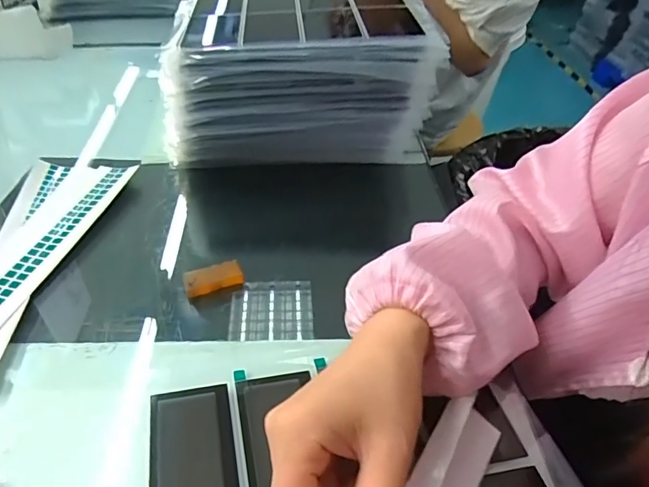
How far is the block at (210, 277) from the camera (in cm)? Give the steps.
Edges: (184, 287), (242, 270)
Actual size ≈ 5.0 cm
Apparent size = √((242 - 184)² + (287 - 270)²) = 60 px
Focal length ≈ 470 px
Distance = focal length · actual size / apparent size = 470 · 5.0 / 60 = 39.2 cm
